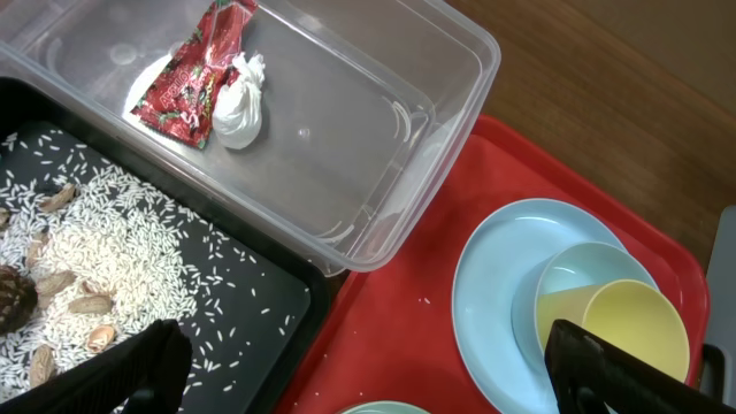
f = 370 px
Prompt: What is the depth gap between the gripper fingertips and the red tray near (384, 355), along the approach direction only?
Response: 13 centimetres

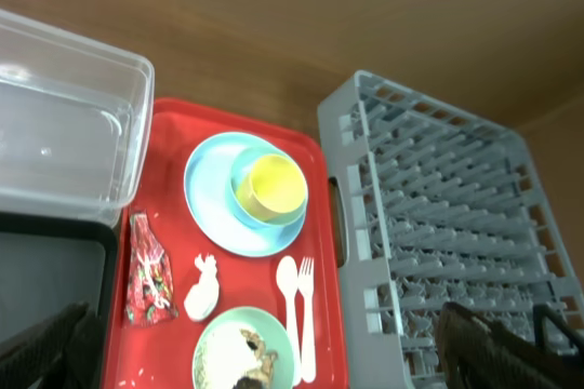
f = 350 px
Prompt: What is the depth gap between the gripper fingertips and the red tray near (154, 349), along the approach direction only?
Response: 19 centimetres

